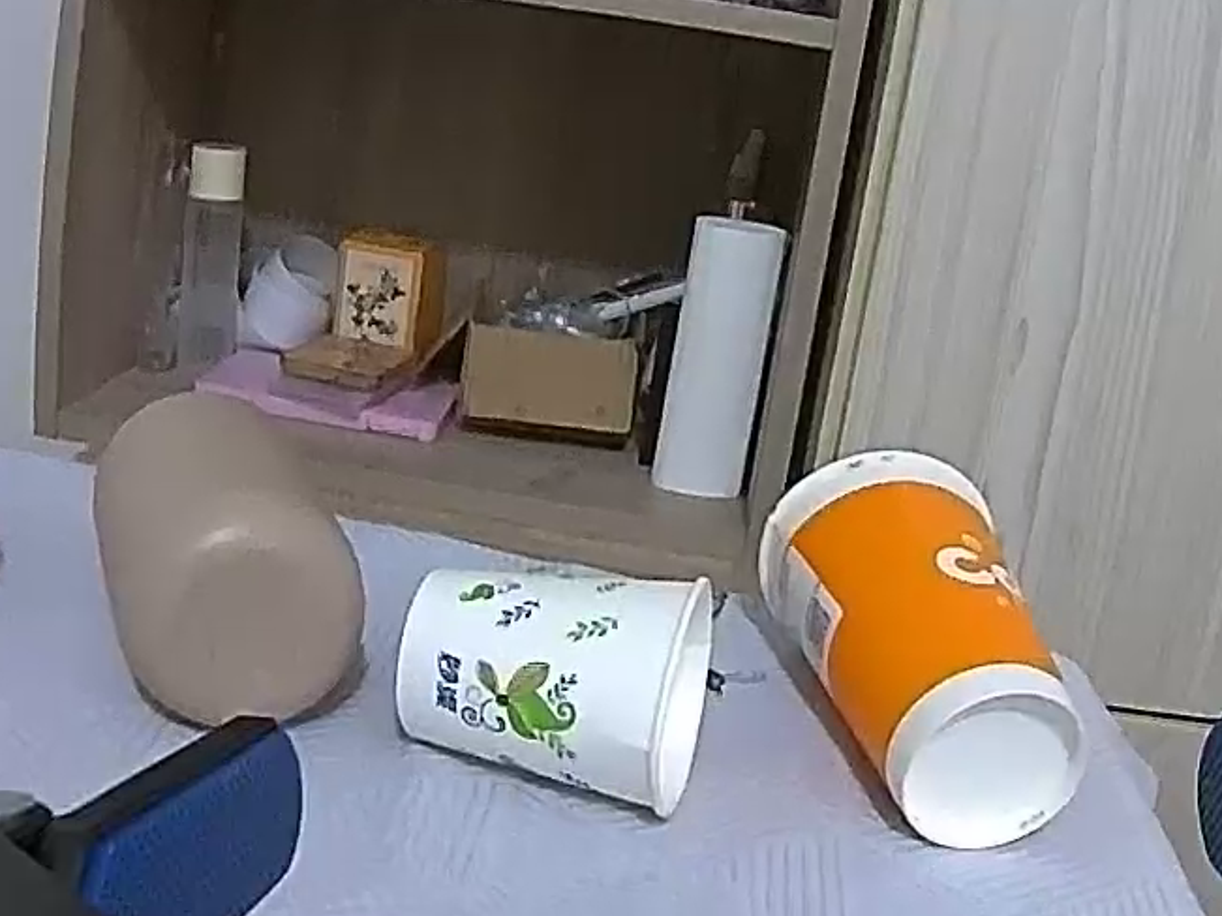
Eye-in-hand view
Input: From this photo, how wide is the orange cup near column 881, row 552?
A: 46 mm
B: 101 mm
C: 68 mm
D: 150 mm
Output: C: 68 mm
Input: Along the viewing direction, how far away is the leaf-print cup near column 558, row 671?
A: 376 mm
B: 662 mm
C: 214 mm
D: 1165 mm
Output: A: 376 mm
